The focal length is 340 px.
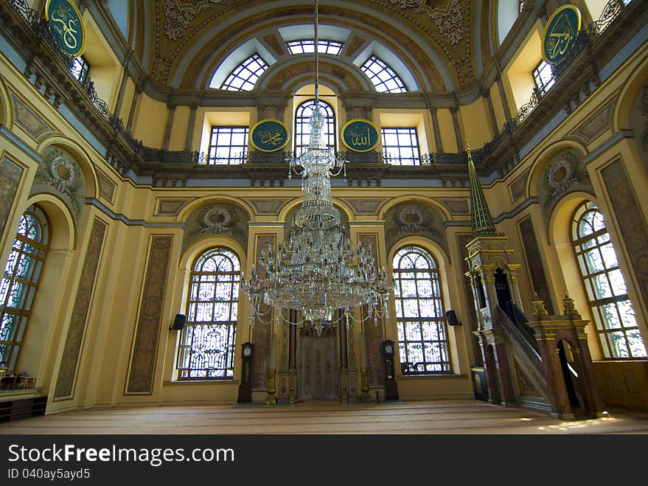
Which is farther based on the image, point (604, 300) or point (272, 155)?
point (272, 155)

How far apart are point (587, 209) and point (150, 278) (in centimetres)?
861

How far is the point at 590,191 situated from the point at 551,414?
360 cm

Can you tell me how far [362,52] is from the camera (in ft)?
32.7

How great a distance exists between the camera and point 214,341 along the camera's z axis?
723 centimetres

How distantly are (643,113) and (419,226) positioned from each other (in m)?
4.29

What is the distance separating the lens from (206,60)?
9527mm

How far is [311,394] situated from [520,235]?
543 centimetres

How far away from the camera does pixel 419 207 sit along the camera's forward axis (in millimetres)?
8302

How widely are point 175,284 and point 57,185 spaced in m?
2.81

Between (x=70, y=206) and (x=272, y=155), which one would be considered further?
(x=272, y=155)

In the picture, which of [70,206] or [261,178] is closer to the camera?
[70,206]

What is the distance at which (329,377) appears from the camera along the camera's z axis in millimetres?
6867

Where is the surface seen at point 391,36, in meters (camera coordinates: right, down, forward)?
(2.00, -6.08, 9.89)

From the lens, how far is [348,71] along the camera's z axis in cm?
958

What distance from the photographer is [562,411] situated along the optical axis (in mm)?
4005

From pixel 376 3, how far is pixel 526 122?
599cm

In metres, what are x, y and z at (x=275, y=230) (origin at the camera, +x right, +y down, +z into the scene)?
(-1.12, -0.29, 7.75)

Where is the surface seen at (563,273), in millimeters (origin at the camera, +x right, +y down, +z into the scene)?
(4353, 549, 6101)

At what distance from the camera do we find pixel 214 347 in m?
7.19

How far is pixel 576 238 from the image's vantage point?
6.19m

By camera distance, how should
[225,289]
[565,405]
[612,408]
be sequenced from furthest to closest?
1. [225,289]
2. [612,408]
3. [565,405]

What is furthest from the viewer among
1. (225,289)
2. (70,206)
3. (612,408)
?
(225,289)
